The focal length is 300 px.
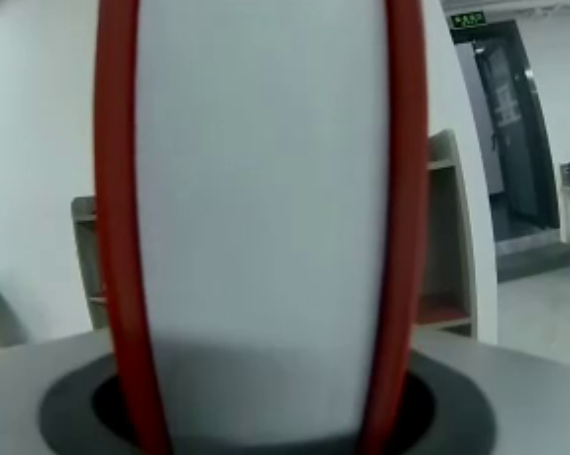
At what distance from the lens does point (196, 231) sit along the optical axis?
0.049 meters

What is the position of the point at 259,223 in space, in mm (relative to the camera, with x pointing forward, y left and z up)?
(50, 4, 1)

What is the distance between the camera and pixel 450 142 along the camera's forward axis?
0.454 meters

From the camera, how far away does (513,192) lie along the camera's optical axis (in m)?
3.135

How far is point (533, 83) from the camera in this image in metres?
2.487

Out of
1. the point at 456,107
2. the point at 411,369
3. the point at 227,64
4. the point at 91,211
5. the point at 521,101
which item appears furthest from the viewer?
the point at 521,101

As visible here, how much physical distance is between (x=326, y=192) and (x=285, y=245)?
12 millimetres

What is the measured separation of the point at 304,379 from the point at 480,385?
4.0cm

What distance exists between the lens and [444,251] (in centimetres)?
59.7

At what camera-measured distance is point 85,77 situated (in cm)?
78.4

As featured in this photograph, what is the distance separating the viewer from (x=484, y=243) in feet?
1.882

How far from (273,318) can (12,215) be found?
1447 mm

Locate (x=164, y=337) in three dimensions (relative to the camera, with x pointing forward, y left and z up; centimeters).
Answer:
(5.6, 2.3, -2.2)

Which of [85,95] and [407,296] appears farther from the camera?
[85,95]

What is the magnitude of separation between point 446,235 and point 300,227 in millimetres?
626

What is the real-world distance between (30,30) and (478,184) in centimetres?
168.5

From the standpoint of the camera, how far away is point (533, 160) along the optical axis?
9.020ft

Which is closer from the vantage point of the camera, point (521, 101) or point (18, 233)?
point (18, 233)

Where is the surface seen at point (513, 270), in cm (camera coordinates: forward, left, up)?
(281.7, -240.6, -55.7)

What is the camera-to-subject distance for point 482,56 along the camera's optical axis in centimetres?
294.6

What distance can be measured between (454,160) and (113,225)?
20.50 inches

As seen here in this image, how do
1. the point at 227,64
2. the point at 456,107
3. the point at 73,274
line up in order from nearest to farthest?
the point at 227,64
the point at 456,107
the point at 73,274
